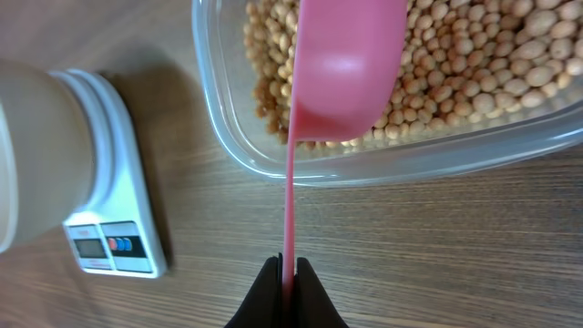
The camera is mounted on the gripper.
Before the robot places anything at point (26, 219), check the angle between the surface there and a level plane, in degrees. Approx. 76 degrees
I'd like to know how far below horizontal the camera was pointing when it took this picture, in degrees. Approx. 60 degrees
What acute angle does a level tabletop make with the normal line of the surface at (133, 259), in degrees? Approx. 84 degrees
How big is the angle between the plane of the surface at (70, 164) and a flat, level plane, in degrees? Approx. 71 degrees
